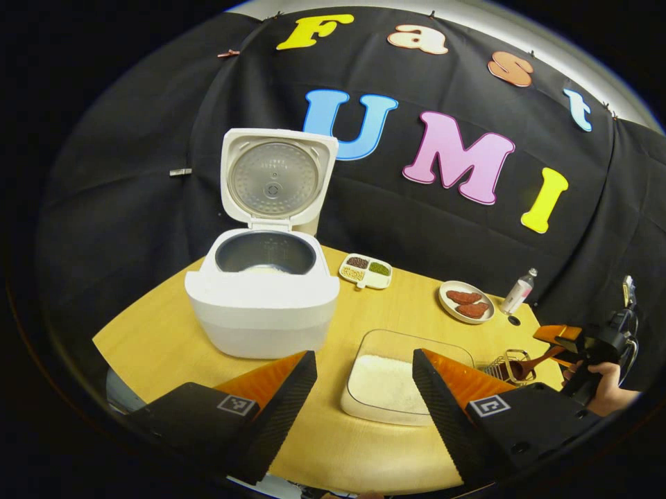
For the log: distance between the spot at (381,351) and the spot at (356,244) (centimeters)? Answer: Roughly 54.2 cm in a straight line.
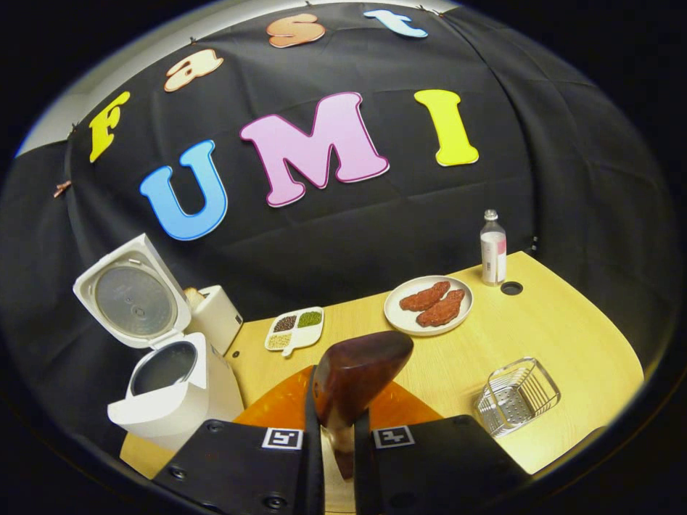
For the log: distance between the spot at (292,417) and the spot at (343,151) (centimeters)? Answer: Roughly 64.7 cm in a straight line.
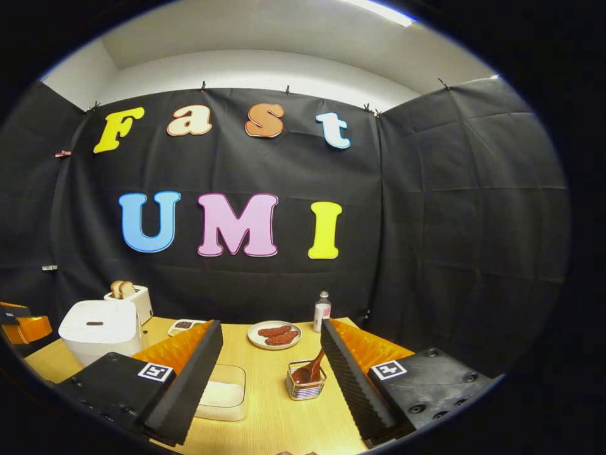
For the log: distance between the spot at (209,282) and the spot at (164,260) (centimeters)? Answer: Roughly 23.6 cm in a straight line.
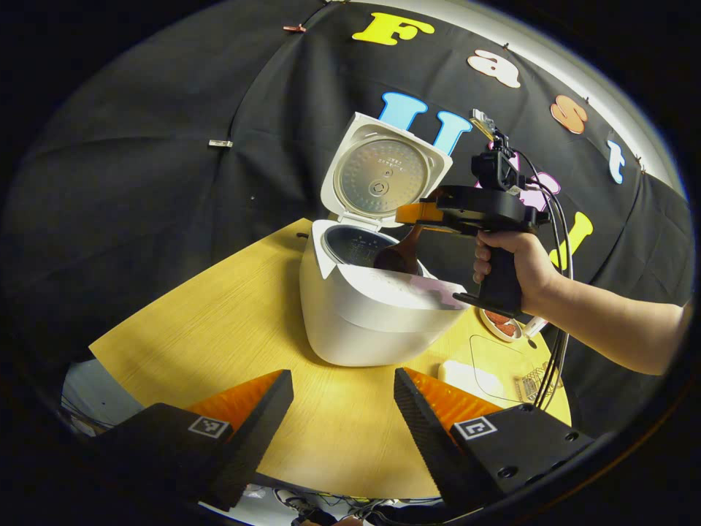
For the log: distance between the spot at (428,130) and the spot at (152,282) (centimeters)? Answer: Roughly 122.3 cm in a straight line.
